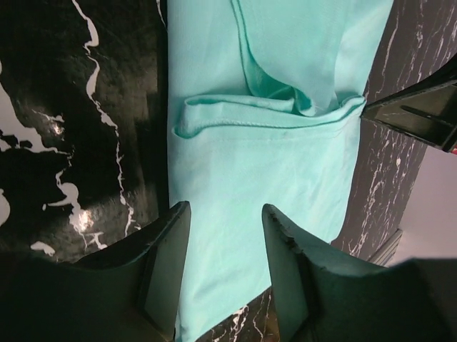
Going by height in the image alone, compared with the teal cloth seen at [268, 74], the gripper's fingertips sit lower.
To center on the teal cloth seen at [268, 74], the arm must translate right.
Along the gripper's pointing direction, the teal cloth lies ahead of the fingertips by 75 millimeters.
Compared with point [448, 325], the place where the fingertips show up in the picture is higher.
